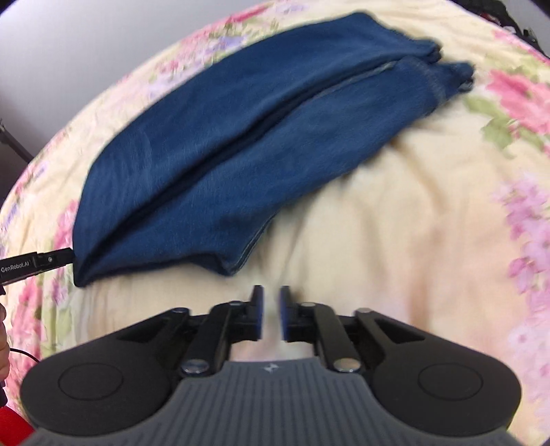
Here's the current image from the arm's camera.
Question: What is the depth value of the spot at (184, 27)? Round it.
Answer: 127 centimeters

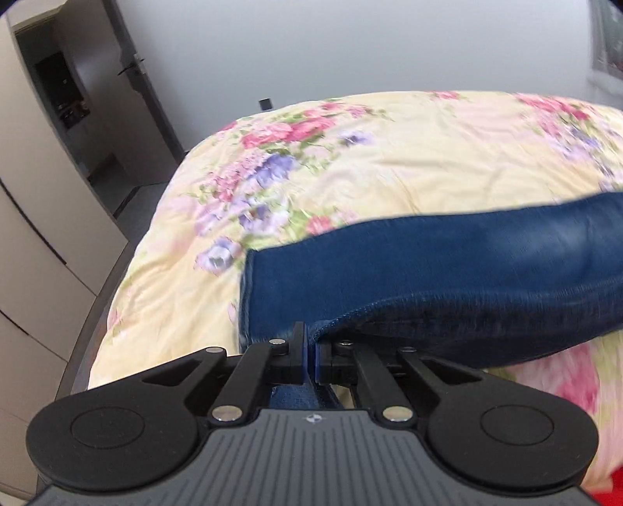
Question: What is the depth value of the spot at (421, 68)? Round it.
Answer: 148 centimeters

